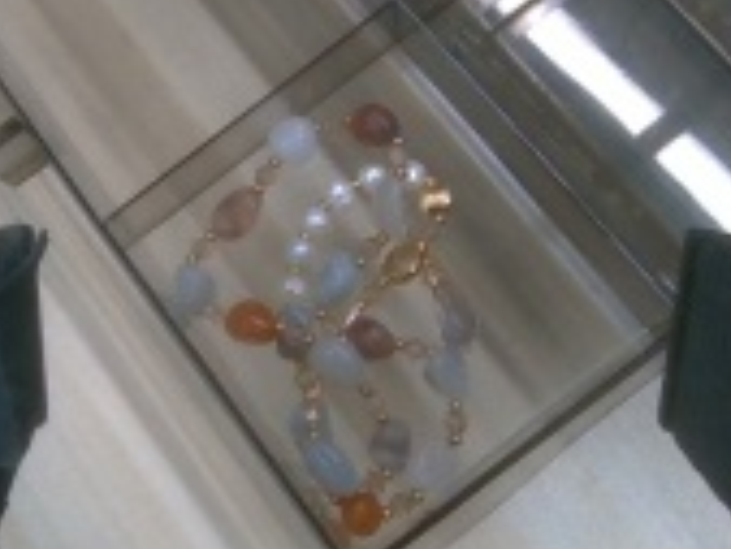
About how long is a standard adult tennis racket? A standard adult tennis racket is about 27 inches, or roughly 69 centimetres, long.
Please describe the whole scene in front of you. A clear, straight-sided container sits at an angle in the view, holding a loose pile of beaded jewelry with pale bluish, brown and orange beads, small pearly beads and gold-coloured pieces. Around it is a light, streaky surface, with bright reflections at the upper right. My dark gripper fingers show at the left and right edges.
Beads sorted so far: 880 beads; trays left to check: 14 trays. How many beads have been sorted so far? 880 beads
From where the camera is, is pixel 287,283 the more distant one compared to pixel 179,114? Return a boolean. False
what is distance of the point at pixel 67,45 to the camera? 216 millimeters
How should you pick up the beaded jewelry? Gently, lifting slowly to avoid snags
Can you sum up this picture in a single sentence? Beaded jewelry with pale, brown and orange beads lies in a clear, straight-sided container, with dark gripper fingers at the left and right edges.
